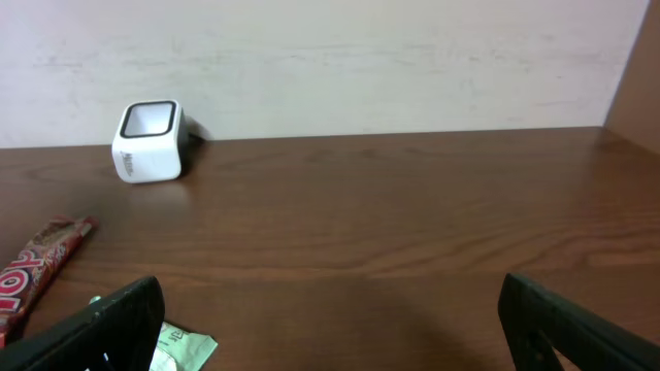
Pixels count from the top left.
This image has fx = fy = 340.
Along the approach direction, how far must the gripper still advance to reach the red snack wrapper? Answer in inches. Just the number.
6.6
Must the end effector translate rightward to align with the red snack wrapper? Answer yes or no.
No.
